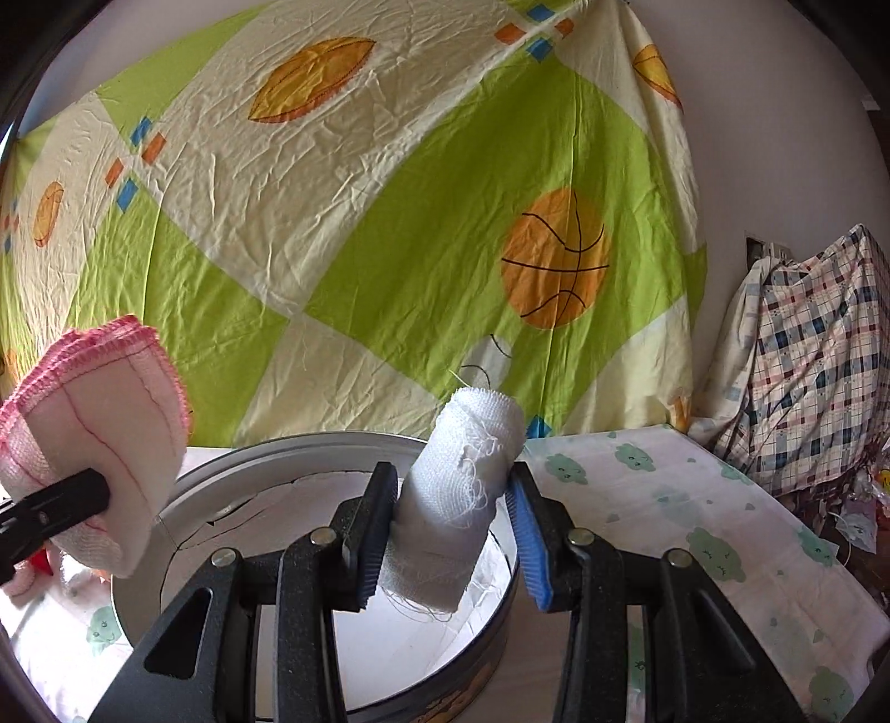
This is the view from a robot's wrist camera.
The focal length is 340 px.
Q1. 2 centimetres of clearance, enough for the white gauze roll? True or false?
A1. false

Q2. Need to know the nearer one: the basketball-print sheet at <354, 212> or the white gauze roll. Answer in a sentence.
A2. Measured from the camera, the closer of the basketball-print sheet at <354, 212> and the white gauze roll is the white gauze roll.

